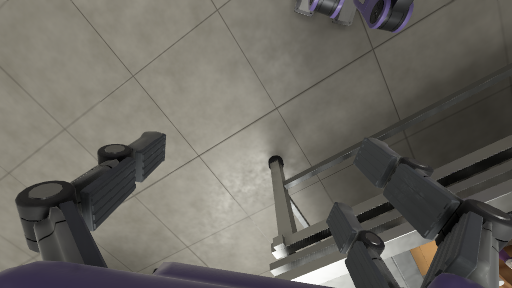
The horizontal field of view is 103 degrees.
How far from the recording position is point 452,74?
1159 millimetres

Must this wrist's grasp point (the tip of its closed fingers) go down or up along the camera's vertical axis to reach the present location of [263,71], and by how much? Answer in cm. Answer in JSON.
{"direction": "up", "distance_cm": 42.4}

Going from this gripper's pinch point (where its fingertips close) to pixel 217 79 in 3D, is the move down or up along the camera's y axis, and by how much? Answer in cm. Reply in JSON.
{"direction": "up", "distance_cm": 38.4}

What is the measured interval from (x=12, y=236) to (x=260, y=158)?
6.937 feet

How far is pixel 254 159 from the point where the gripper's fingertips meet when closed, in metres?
1.232

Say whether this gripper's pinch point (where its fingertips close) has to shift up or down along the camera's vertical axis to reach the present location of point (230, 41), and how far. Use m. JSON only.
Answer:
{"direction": "up", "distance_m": 0.564}

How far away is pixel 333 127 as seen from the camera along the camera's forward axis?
1.284 meters

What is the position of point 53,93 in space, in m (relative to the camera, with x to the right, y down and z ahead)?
(-1.196, -0.298, 1.216)

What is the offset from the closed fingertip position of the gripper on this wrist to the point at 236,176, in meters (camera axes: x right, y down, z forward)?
(-0.136, 0.210, 1.280)

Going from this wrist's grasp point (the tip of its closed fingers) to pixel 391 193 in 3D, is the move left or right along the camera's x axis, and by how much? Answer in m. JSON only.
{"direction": "right", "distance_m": 0.068}

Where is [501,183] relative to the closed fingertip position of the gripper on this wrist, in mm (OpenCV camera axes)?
(577, 78, 339)

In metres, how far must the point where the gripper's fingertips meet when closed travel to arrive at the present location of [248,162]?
1.243

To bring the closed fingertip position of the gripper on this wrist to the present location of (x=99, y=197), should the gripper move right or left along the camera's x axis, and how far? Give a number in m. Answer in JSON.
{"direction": "left", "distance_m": 0.064}

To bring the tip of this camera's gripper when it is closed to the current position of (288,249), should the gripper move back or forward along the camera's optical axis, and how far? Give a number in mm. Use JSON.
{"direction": "forward", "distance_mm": 581}

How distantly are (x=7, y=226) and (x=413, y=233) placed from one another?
2.627 m

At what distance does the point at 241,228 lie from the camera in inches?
63.33

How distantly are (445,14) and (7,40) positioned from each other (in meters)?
2.305

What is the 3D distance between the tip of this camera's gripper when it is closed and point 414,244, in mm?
603

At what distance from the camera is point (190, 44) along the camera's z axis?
1.110 metres

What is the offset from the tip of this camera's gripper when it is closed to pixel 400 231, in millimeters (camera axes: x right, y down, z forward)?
(366, 207, 377)
